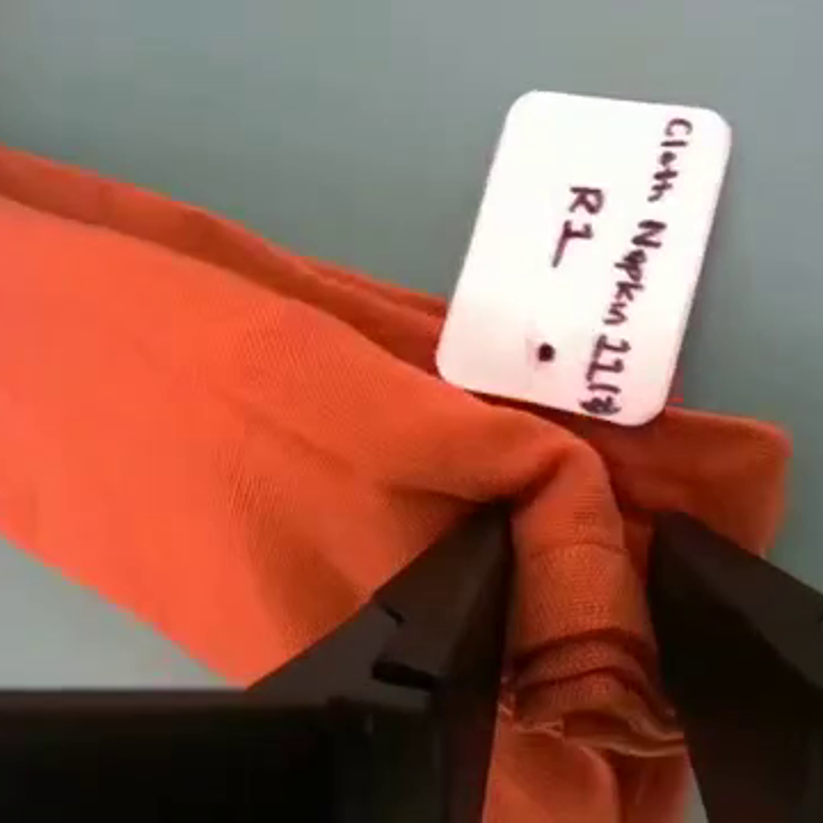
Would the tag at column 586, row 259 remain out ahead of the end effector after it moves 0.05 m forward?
No
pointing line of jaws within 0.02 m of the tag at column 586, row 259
No
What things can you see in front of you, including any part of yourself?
Orange cloth, white tag, black gripper
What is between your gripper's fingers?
A bunched-up fold of the orange cloth is between my gripper's fingers.
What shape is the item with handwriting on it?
Rectangle with rounded corners
